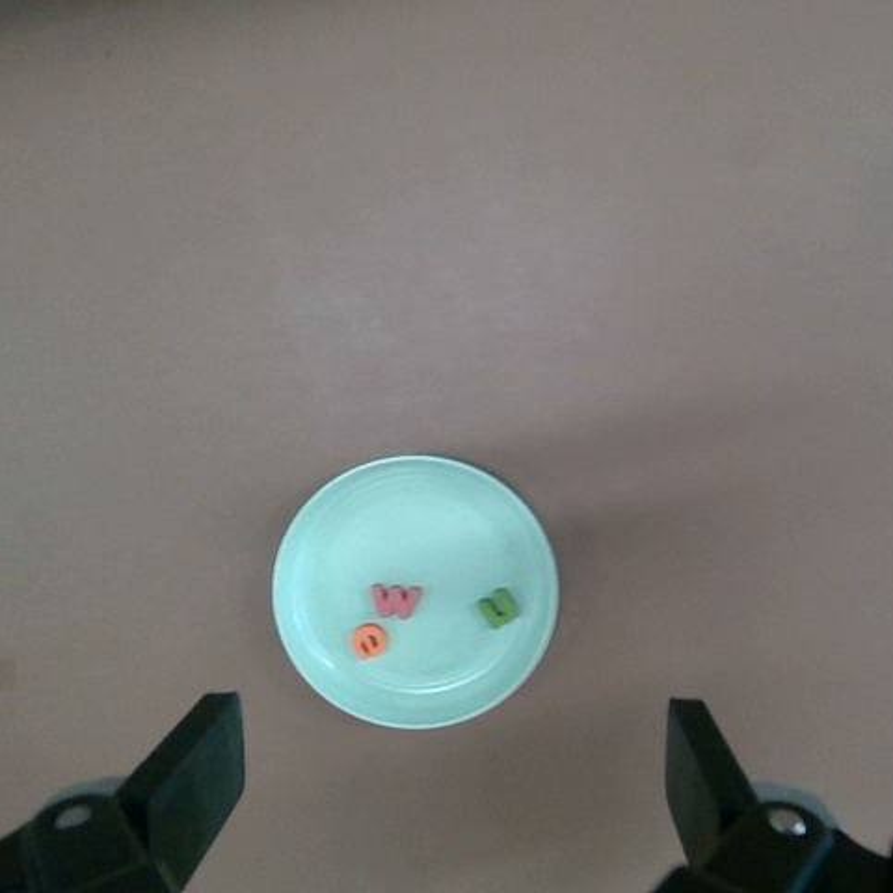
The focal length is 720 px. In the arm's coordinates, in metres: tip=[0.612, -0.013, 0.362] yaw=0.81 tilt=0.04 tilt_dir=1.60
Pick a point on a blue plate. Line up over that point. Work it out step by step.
Blue plate: pixel (426, 521)
Where the gripper would land: (474, 491)
Offset right in the picture ≈ -0.035 m
Offset up in the picture ≈ -0.022 m
Picture right, in the arm's axes = (cos(yaw), sin(yaw)) = (cos(0.81), sin(0.81)) = (0.689, 0.724)
Picture up, in the arm's axes = (-sin(yaw), cos(yaw)) = (-0.724, 0.689)
Move = offset right · picture right + offset up · picture up = -0.035 · (0.689, 0.724) + (-0.022) · (-0.724, 0.689) = (-0.008, -0.040) m
Target = tip + move = (0.612, -0.013) + (-0.008, -0.040) = (0.604, -0.053) m
Distance to move = √((-0.008)² + (-0.040)²) = 0.041 m
Already lined up (within 0.02 m)? 0.041 ≥ 0.02, so no
